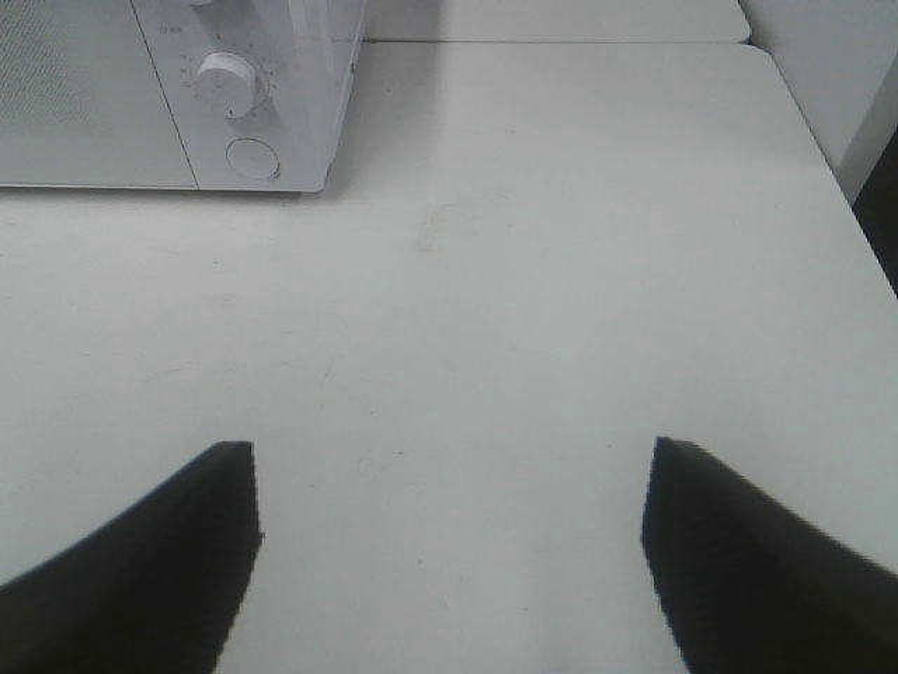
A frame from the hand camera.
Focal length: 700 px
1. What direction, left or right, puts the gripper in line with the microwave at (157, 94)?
Left
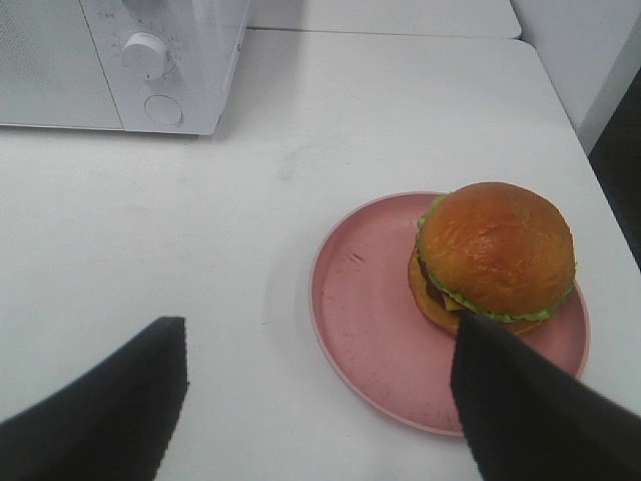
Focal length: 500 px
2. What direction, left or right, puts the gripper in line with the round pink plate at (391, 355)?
Right
